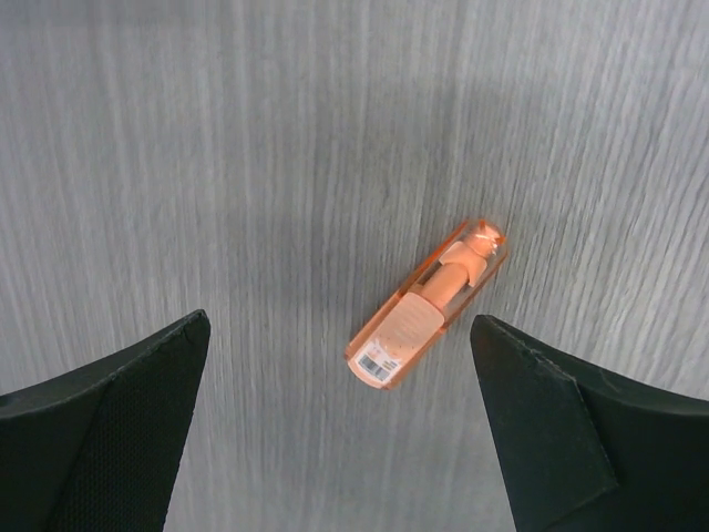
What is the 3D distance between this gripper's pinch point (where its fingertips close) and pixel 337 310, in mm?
46

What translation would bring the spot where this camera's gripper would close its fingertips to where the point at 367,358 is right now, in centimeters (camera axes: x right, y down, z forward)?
(0.8, 1.9, 3.2)

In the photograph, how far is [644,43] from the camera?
0.130m

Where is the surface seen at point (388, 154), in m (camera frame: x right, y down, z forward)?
(0.012, -0.043, 0.166)

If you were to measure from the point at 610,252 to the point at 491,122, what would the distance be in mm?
62

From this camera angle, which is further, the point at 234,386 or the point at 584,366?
the point at 234,386

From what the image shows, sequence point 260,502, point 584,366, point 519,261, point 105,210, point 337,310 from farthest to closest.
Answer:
1. point 260,502
2. point 105,210
3. point 337,310
4. point 519,261
5. point 584,366

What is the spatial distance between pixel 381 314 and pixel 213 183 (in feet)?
0.310

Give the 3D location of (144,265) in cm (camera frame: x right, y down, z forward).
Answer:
(-10.8, -0.2, 22.2)

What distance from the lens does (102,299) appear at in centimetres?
24.0

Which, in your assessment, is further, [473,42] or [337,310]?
[337,310]

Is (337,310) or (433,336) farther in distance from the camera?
(337,310)

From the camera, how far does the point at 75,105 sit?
0.664 feet

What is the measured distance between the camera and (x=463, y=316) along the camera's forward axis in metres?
0.178

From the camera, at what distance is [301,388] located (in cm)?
21.7

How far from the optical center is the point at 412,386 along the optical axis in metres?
0.196

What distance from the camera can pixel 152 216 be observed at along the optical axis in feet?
0.690

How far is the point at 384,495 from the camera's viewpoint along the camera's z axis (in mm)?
224

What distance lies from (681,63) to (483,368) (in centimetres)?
11.0

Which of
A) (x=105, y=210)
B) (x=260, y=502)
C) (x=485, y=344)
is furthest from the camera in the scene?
(x=260, y=502)

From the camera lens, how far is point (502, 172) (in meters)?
0.155

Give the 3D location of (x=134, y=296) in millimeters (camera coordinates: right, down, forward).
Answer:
(-118, 15, 232)

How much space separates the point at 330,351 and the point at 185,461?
13.7cm

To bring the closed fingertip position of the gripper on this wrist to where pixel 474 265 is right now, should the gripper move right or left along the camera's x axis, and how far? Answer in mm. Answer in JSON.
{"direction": "right", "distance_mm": 47}

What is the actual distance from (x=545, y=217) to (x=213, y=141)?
13.8 cm

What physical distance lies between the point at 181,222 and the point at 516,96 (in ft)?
0.506

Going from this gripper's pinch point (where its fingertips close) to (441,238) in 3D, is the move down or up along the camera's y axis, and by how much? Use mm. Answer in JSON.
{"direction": "up", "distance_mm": 30}
